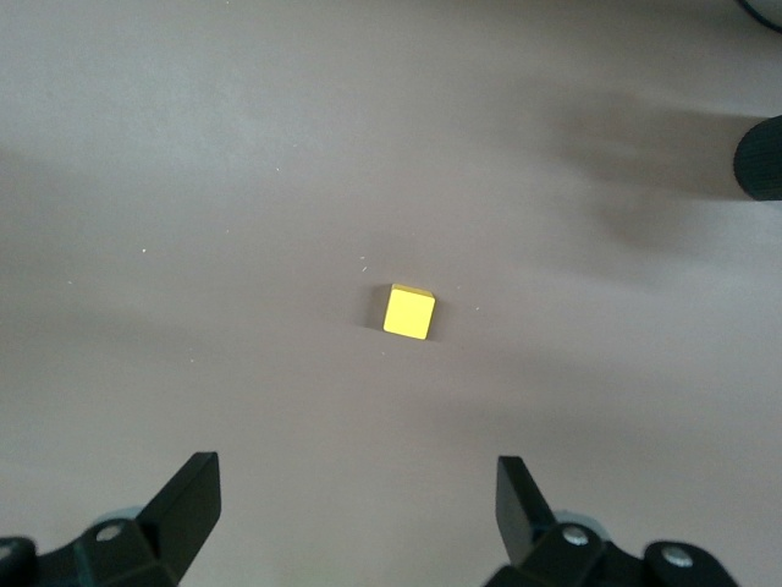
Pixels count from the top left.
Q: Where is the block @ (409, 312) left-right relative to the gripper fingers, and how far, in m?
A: 0.03 to the right
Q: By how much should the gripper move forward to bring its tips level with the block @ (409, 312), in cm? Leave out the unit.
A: 38
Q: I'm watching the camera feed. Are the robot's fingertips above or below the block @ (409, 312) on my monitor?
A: below
